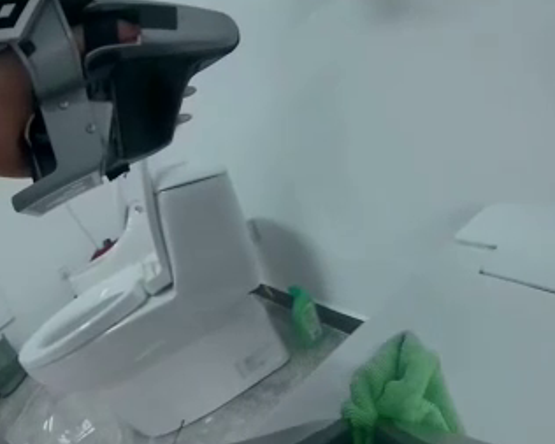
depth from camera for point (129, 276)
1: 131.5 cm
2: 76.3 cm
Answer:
2
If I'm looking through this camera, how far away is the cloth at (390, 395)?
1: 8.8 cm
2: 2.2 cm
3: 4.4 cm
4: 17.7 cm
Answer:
1
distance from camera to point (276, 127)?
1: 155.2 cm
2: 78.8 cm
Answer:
2
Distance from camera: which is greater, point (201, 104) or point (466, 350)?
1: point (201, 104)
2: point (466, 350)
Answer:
1
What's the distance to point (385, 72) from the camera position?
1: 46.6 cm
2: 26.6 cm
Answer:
1
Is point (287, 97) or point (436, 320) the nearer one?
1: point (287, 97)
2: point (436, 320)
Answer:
2
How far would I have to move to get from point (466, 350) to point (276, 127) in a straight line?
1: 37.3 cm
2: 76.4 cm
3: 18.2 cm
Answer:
2
